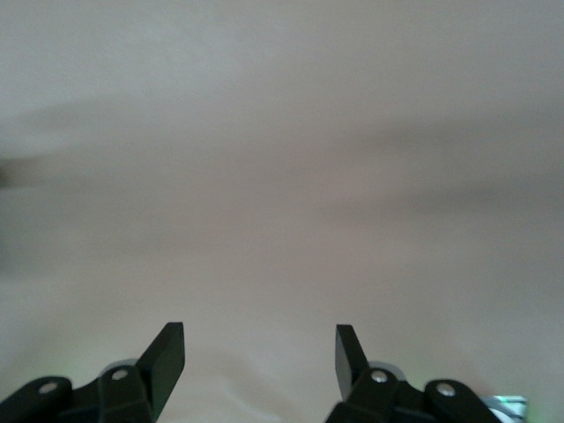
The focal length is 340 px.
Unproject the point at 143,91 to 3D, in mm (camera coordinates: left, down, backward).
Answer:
(188, -162, -451)

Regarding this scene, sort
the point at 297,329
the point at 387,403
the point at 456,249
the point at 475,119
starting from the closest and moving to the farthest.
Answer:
the point at 387,403 < the point at 475,119 < the point at 456,249 < the point at 297,329

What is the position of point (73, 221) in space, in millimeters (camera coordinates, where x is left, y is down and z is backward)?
(337, 14, -541)

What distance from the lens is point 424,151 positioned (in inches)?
17.41

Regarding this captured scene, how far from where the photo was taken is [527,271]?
19.38 inches

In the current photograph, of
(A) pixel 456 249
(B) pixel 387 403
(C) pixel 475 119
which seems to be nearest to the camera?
(B) pixel 387 403

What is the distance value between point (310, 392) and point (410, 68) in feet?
1.852

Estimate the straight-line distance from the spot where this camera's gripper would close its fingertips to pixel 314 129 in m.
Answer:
0.334

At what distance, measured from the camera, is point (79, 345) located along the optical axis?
0.646 meters

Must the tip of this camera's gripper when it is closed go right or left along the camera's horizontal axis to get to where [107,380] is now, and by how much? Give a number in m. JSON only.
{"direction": "left", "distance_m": 0.046}

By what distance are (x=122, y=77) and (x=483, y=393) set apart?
76.7cm

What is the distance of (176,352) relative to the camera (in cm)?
14.6

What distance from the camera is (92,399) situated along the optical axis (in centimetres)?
10.7

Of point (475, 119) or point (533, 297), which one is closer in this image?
point (475, 119)

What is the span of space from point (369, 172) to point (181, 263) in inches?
12.76

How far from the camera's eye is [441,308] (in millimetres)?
532

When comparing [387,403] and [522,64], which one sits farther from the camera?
[522,64]

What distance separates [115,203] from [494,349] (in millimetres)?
647

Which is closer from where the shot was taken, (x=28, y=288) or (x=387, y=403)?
(x=387, y=403)

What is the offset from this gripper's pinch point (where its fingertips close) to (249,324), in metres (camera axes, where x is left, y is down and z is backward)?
(0.048, 0.132, -0.420)

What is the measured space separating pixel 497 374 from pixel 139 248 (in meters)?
0.631

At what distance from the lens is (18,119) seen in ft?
1.588

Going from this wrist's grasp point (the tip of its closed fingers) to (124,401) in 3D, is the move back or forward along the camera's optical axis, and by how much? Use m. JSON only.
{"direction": "back", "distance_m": 0.065}

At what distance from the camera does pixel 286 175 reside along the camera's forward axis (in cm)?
47.5

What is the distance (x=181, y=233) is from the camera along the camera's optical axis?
1.734ft

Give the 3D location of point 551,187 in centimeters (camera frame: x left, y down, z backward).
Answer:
(-35.0, -3.4, -44.2)

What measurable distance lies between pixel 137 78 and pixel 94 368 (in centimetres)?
56.2
